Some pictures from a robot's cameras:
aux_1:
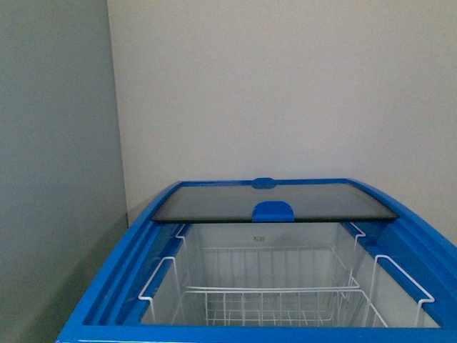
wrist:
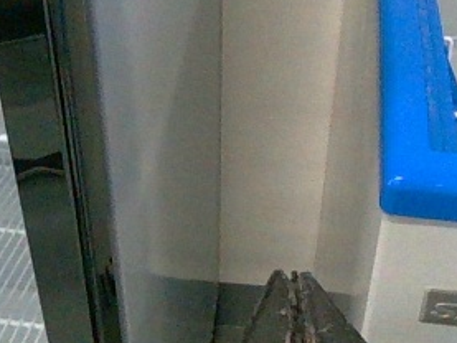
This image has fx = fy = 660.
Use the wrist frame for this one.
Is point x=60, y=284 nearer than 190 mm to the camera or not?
No
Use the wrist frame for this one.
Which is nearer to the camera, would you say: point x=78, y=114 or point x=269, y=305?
Point x=269, y=305
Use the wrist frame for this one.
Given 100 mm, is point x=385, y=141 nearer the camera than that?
No
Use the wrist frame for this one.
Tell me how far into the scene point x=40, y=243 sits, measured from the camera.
Around 375 mm
